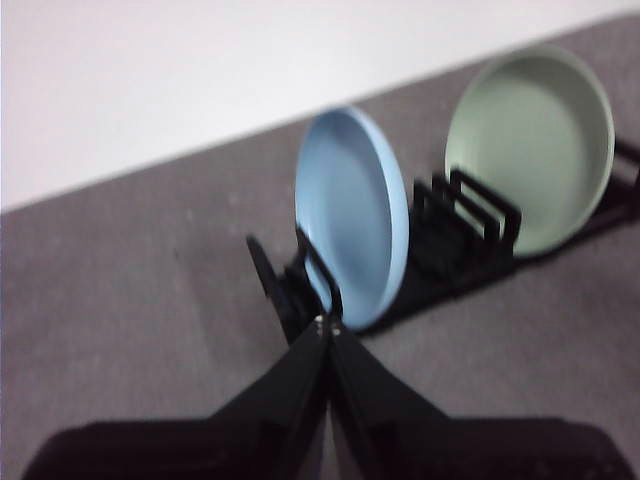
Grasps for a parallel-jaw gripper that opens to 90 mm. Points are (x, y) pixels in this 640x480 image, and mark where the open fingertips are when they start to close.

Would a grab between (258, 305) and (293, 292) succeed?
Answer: Yes

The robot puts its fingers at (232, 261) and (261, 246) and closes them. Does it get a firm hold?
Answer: No

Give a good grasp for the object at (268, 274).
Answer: [[255, 300], [290, 286]]

